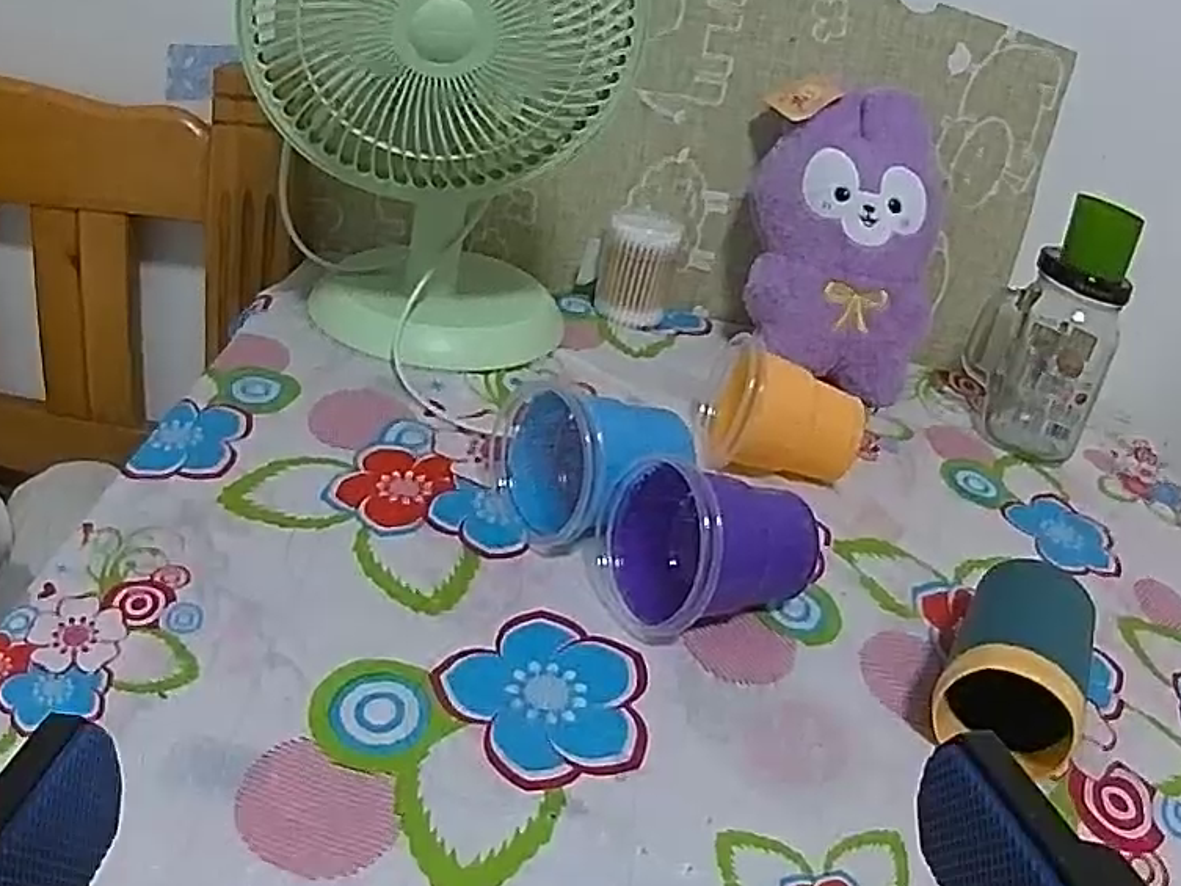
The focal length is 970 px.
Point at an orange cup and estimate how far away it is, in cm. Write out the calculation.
Location: (788, 411)
Edge pixels: (714, 396), (851, 467)
Apparent size = √((851 - 714)² + (467 - 396)²) = 154 px
Actual size ≈ 8.9 cm
Depth = focal length × actual size / apparent size = 970 × 8.9 / 154 = 56.1 cm
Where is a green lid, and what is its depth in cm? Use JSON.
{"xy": [1103, 237], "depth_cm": 54.8}
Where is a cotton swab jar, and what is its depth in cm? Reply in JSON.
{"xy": [640, 264], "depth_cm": 68.8}
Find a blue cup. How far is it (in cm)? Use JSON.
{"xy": [590, 457], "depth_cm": 42.3}
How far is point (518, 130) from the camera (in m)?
0.502
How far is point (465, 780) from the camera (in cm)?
33.0
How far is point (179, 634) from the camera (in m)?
0.368
